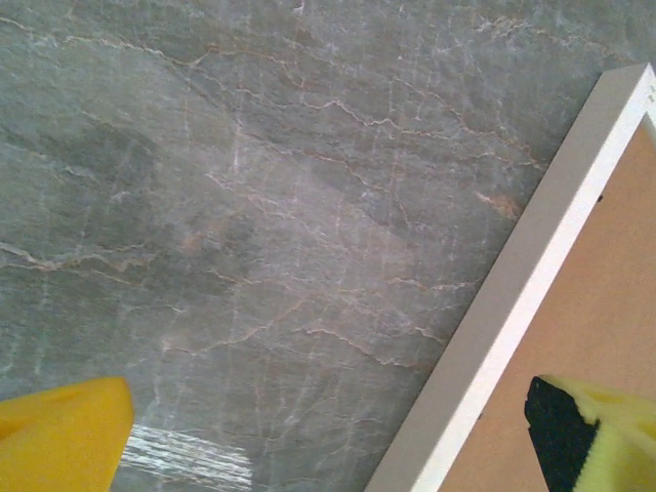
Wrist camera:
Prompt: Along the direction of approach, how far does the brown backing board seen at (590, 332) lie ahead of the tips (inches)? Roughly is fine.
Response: 6 in

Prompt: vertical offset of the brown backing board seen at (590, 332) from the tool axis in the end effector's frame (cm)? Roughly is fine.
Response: Down 9 cm

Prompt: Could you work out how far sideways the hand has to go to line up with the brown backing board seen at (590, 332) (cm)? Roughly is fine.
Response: Right 17 cm

